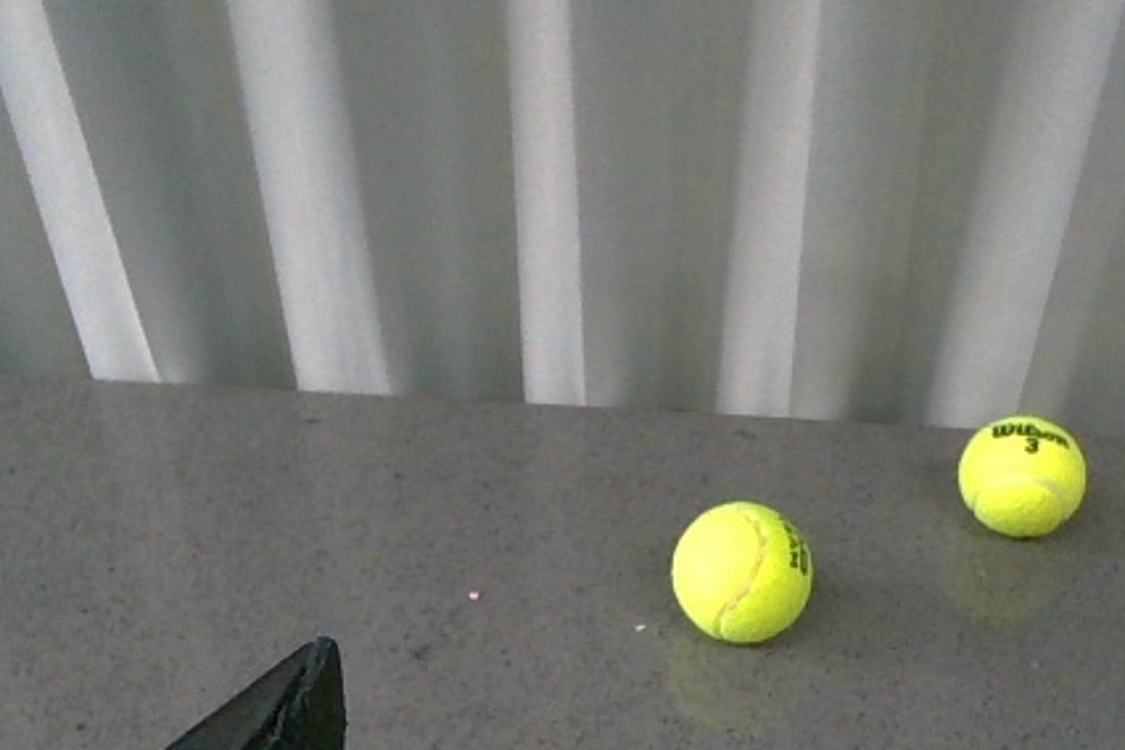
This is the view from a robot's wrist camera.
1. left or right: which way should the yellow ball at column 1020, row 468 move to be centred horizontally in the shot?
left
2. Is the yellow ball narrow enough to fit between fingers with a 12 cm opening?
yes
